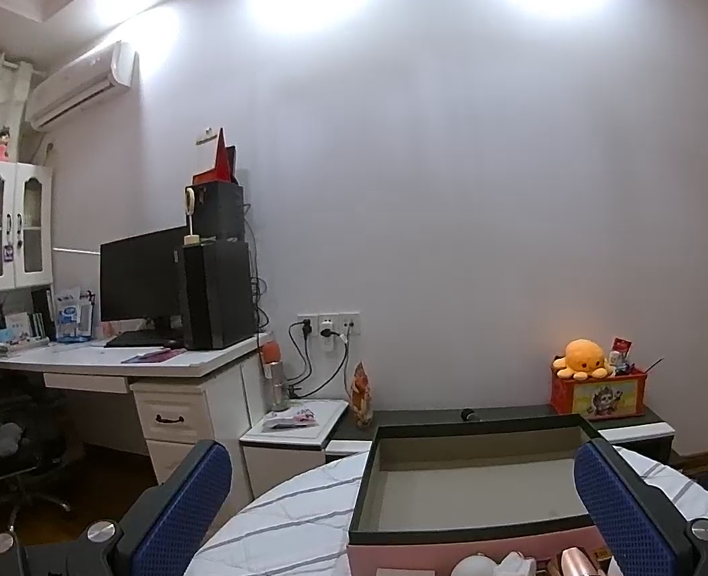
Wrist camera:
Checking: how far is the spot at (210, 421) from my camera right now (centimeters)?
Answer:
117
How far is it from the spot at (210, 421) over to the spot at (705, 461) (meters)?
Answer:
2.08
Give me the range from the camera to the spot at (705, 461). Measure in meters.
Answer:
1.26
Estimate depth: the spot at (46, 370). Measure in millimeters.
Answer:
1318
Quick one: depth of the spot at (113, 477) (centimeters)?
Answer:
180
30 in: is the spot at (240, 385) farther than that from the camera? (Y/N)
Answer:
Y
